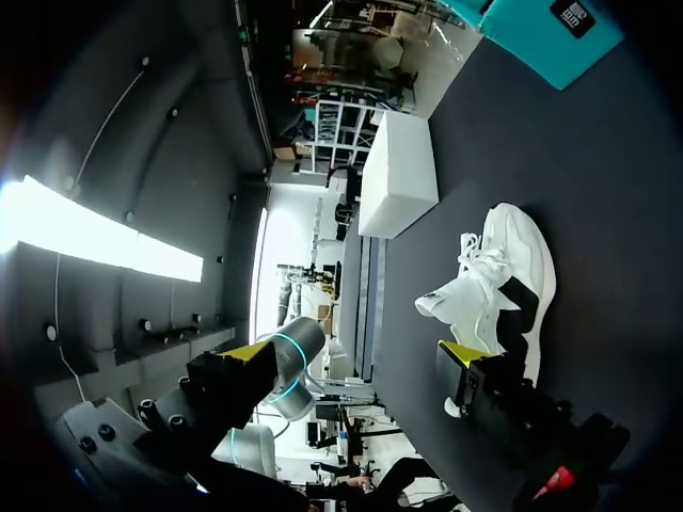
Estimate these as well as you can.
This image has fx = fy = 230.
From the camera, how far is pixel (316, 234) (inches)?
165.8 inches
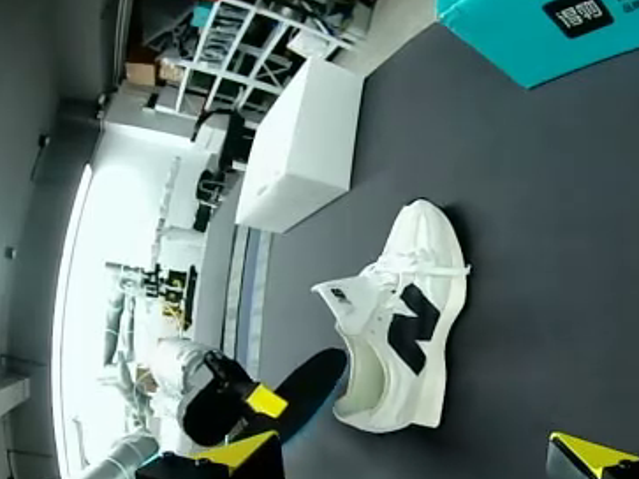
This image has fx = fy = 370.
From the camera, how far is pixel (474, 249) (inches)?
16.1 inches
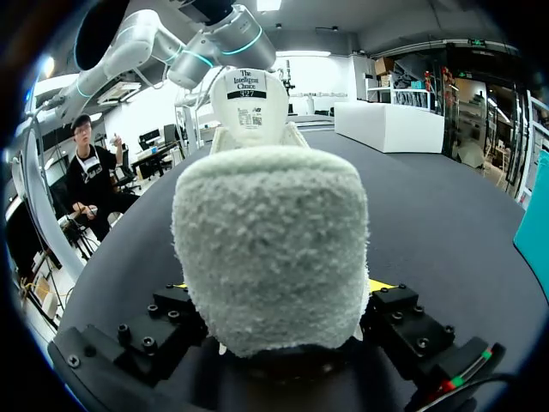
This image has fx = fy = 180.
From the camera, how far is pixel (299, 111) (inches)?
140.6 inches
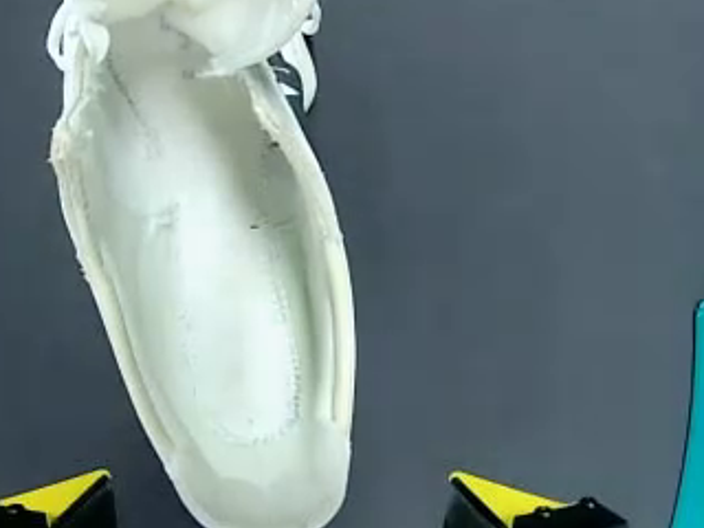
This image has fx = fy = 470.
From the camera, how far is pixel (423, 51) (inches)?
9.3 inches
